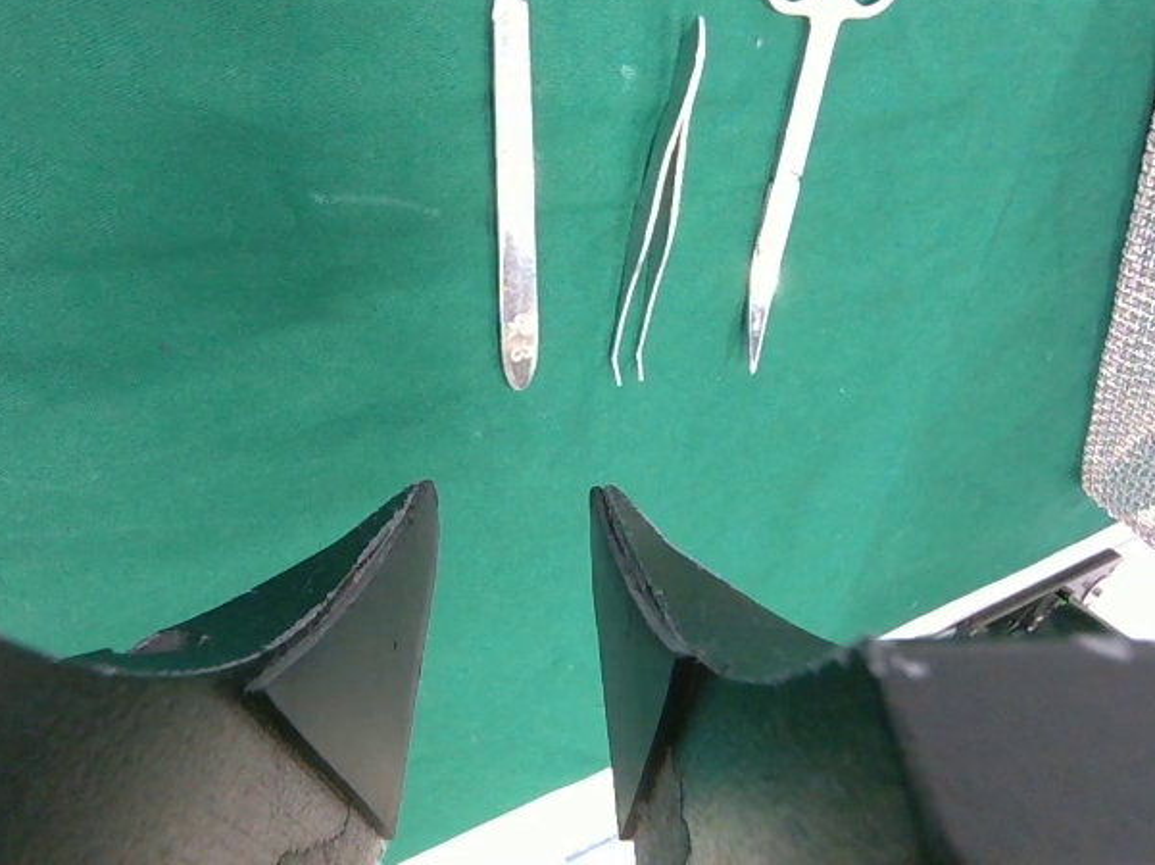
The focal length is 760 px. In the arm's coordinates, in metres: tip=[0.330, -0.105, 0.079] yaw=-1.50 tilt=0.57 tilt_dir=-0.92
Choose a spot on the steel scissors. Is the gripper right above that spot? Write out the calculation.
Steel scissors: pixel (829, 0)
Going straight down, the gripper lands at: (409, 358)
Error right in the image ≈ 0.123 m
Error up in the image ≈ 0.079 m
Image right, in the arm's axes = (cos(yaw), sin(yaw)) = (cos(-1.50), sin(-1.50)) = (0.071, -0.997)
Image up, in the arm's axes = (-sin(yaw), cos(yaw)) = (0.997, 0.071)
Move = error right · image right + error up · image up = 0.123 · (0.071, -0.997) + 0.079 · (0.997, 0.071) = (0.087, -0.117) m
New position = tip + move = (0.330, -0.105) + (0.087, -0.117) = (0.417, -0.222) m
Distance to move = √(0.087² + (-0.117)²) = 0.146 m
Lined up (within 0.02 m)? 0.146 ≥ 0.02, so no
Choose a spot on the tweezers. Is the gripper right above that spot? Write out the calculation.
Tweezers: pixel (650, 245)
Going straight down, the gripper lands at: (409, 358)
Error right in the image ≈ 0.073 m
Error up in the image ≈ 0.018 m
Image right, in the arm's axes = (cos(yaw), sin(yaw)) = (cos(-1.50), sin(-1.50)) = (0.071, -0.997)
Image up, in the arm's axes = (-sin(yaw), cos(yaw)) = (0.997, 0.071)
Move = error right · image right + error up · image up = 0.073 · (0.071, -0.997) + 0.018 · (0.997, 0.071) = (0.023, -0.072) m
New position = tip + move = (0.330, -0.105) + (0.023, -0.072) = (0.353, -0.177) m
Distance to move = √(0.023² + (-0.072)²) = 0.076 m
Lined up (within 0.02 m)? 0.076 ≥ 0.02, so no
